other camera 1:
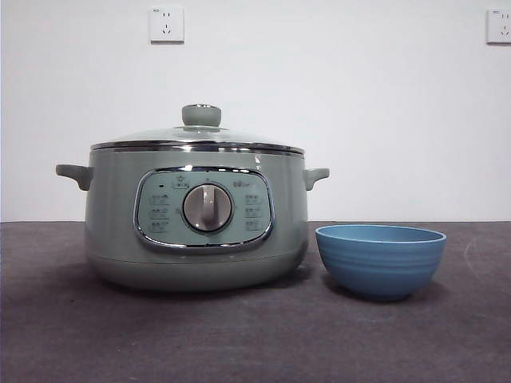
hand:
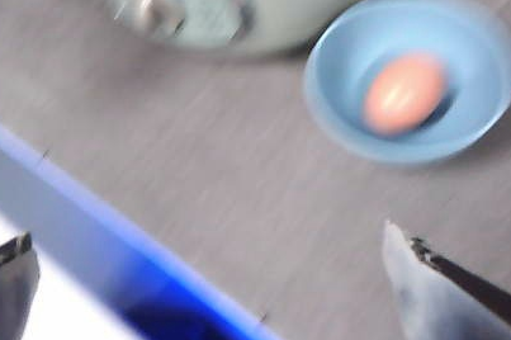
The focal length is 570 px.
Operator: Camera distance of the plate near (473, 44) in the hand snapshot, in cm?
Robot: 36.9
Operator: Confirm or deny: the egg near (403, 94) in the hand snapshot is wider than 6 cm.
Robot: no
